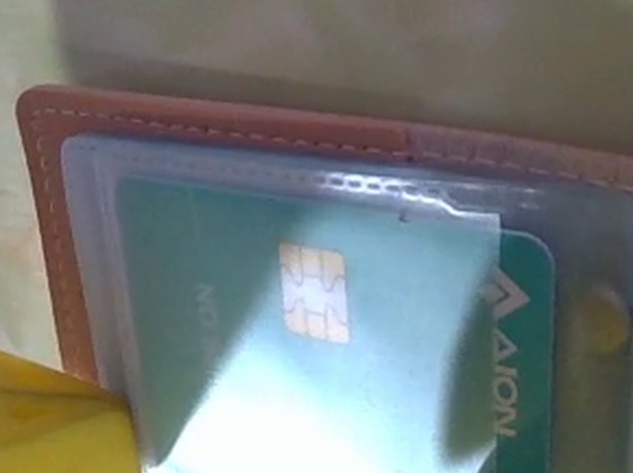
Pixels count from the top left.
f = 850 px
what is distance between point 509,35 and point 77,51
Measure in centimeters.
roughly 6.3 cm
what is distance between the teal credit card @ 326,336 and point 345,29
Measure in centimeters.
roughly 3.5 cm
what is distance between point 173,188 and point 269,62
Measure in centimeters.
roughly 2.0 cm
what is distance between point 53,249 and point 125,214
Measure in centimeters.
roughly 2.0 cm
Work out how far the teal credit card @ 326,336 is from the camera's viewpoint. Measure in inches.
3.9 in or so.
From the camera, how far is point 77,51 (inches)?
The camera is 4.6 in from point 77,51.
